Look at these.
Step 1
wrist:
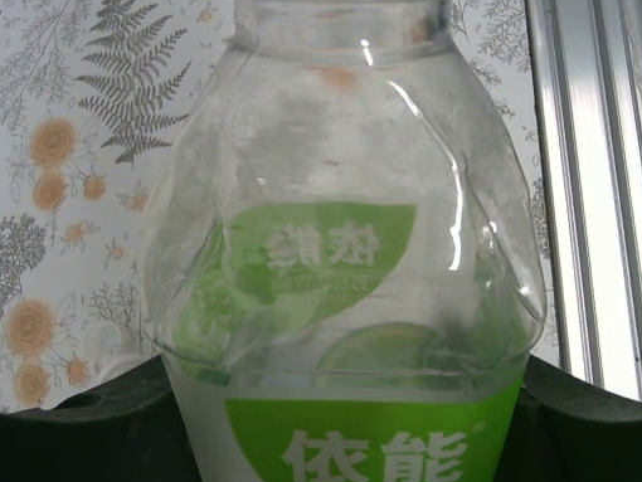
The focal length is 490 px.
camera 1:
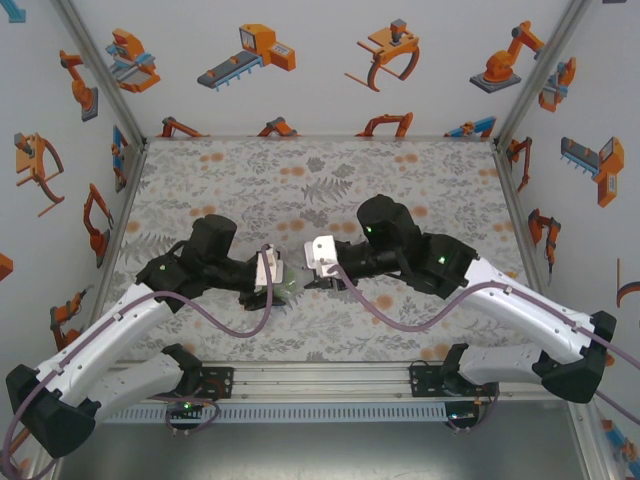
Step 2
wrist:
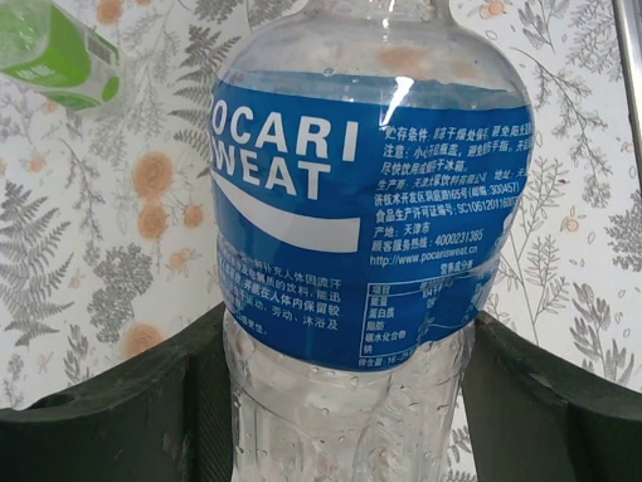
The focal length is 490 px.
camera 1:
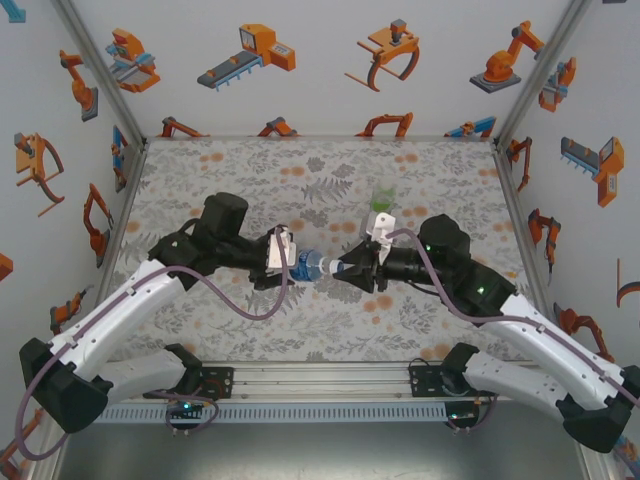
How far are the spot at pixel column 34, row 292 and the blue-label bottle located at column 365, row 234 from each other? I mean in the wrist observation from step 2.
46 centimeters
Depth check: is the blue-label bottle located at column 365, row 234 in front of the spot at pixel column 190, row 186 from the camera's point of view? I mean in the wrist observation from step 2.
Yes.
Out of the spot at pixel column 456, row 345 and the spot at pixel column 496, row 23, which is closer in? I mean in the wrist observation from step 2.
Going with the spot at pixel column 456, row 345.
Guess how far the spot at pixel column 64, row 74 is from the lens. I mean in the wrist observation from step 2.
Depth: 38 centimeters.
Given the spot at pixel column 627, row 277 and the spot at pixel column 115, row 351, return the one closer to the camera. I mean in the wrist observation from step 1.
The spot at pixel column 627, row 277 is closest.
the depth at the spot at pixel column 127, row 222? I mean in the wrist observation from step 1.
38 centimeters, roughly.
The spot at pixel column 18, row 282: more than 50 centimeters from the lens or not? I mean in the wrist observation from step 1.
No.
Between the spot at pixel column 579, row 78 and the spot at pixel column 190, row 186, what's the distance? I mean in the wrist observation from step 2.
Somewhere around 31 centimeters.
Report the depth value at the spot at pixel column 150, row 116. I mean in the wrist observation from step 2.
The camera is 44 centimeters from the spot at pixel column 150, row 116.
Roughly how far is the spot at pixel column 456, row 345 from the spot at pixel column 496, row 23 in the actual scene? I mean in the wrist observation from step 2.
33 centimeters or so.
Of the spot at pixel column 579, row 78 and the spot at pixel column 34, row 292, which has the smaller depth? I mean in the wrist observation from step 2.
The nearer one is the spot at pixel column 579, row 78.
